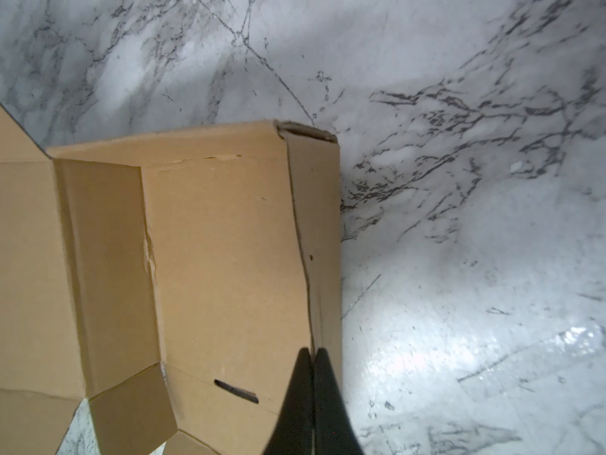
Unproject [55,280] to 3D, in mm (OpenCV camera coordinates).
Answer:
(-143, 28, 157)

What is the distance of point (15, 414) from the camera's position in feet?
0.55

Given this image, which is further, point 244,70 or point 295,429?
point 244,70

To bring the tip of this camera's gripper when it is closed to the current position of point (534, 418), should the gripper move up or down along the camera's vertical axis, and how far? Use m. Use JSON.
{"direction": "down", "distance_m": 0.027}

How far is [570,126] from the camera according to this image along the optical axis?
8.7cm

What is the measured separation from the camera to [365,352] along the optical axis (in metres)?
0.14

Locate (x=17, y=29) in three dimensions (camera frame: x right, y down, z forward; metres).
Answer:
(-0.269, -0.174, 0.251)

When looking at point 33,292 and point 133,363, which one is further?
point 133,363

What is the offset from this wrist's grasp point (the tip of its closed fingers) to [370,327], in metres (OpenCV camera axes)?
(0.029, 0.000, 0.036)

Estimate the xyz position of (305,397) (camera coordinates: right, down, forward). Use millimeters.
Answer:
(1, 44, 72)

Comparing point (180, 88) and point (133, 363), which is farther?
point (133, 363)

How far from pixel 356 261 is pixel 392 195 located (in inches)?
1.43

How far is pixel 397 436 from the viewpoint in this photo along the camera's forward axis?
133 mm

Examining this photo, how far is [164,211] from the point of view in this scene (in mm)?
177

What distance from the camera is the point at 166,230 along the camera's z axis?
0.589 ft

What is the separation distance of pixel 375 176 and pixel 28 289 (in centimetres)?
20.5

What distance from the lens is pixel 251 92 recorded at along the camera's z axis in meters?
0.14

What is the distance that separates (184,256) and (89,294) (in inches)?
2.29

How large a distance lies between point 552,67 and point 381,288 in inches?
4.17

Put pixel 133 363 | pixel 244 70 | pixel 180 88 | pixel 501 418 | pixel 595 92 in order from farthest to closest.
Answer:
pixel 133 363 → pixel 180 88 → pixel 244 70 → pixel 501 418 → pixel 595 92

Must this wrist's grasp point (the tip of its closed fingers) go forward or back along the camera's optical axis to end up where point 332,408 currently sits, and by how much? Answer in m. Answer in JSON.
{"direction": "back", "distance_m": 0.029}

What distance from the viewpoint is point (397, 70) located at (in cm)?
11.0

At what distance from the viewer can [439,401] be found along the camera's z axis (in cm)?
12.1

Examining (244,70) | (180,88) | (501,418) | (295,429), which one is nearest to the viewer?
(295,429)

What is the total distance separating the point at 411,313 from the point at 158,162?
0.17 m

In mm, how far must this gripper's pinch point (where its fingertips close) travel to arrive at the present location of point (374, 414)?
70

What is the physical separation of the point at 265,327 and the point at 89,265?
0.12 meters
